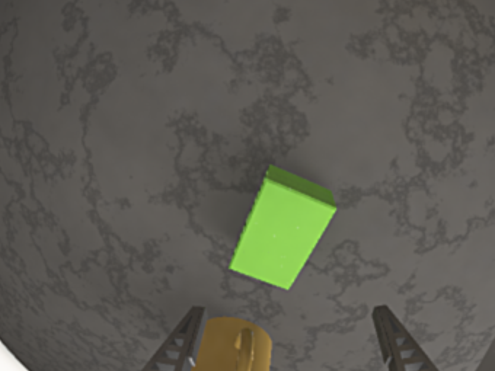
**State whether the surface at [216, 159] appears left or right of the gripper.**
left

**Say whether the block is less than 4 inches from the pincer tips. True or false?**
true

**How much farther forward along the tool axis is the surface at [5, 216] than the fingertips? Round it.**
3 inches

